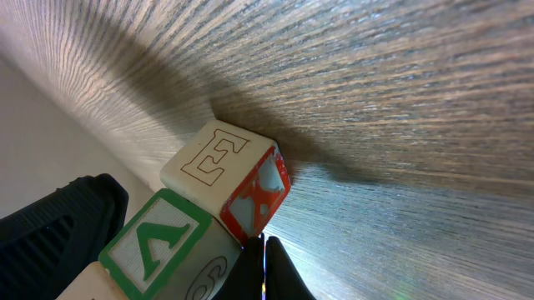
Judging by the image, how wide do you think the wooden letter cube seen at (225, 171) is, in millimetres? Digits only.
39

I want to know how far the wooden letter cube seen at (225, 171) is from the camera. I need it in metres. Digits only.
0.083

